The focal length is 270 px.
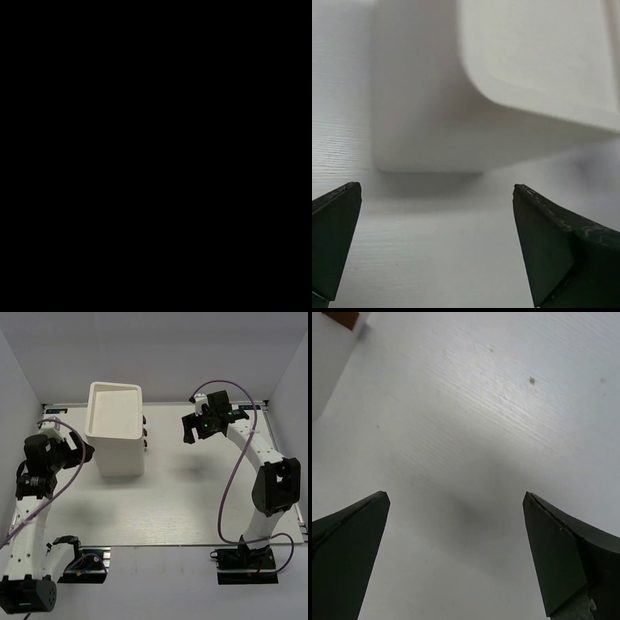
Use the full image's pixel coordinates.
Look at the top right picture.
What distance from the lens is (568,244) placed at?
0.274 feet

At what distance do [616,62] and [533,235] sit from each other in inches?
8.13

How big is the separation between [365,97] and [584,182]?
444 millimetres

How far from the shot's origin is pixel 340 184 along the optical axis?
35.3cm

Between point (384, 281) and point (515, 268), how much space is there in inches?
8.45

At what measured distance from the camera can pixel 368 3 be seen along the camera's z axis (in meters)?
0.422

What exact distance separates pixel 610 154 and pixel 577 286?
0.613 metres

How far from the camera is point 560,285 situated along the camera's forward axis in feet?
0.294

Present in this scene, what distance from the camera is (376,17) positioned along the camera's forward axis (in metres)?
0.415

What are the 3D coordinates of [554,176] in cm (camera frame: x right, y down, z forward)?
(16.8, 4.3, 53.1)

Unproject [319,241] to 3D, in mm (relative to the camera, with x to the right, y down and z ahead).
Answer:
(-55, 33, 98)

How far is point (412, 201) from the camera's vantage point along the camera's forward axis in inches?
15.51

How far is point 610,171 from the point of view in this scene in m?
0.609

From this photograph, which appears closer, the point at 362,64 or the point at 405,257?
the point at 405,257

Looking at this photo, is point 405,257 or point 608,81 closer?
point 608,81

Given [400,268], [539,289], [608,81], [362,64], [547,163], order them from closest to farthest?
1. [539,289]
2. [608,81]
3. [400,268]
4. [362,64]
5. [547,163]

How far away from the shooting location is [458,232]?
0.418 meters

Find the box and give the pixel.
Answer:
(506, 79)
